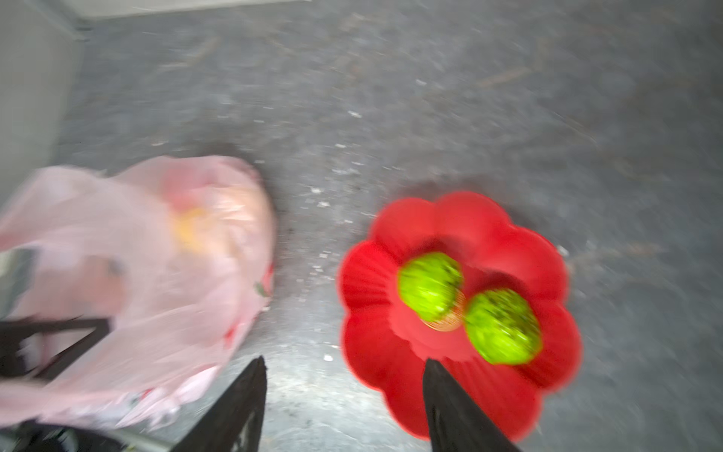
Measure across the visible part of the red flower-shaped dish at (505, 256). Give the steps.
Physical size ≈ 23.8 cm
Edge pixels: (387, 405), (528, 230)
Size in pixels = sqrt((528 - 387)^2 + (405 - 230)^2) = 225 px
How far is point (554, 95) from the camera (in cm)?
34.6
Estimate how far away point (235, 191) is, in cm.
33.6
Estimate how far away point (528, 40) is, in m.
0.365
